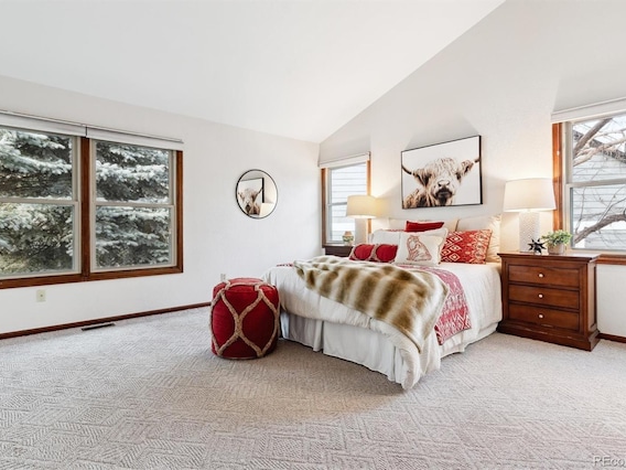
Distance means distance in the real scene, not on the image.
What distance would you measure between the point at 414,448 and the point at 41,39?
3872 millimetres

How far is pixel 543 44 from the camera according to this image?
3362 millimetres

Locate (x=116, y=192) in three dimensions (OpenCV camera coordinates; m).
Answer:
(-2.14, -0.46, 3.85)

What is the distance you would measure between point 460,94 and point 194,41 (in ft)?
9.30

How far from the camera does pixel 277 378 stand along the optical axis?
228cm

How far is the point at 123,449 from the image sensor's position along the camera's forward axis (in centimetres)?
156

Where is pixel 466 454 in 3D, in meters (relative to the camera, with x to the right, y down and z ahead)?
(0.66, 0.93, 1.52)

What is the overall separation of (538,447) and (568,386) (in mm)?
815

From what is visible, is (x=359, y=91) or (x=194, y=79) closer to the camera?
(x=194, y=79)

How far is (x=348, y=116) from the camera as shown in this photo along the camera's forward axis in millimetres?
5083

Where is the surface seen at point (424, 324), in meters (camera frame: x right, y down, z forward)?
(0.69, 0.55, 2.18)

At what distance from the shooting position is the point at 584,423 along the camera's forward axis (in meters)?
1.75

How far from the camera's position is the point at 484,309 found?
2.98 metres

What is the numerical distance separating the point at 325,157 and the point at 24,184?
372 cm

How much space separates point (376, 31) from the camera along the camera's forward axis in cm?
361

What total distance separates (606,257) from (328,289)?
98.6 inches

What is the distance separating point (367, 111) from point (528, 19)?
205 centimetres

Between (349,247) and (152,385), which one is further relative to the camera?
(349,247)

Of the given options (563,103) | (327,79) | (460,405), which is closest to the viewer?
(460,405)

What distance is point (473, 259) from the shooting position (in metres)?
3.41

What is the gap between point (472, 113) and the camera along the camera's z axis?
12.8ft

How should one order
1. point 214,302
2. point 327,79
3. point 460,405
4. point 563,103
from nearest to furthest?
point 460,405 < point 214,302 < point 563,103 < point 327,79

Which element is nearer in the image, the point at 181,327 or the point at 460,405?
the point at 460,405
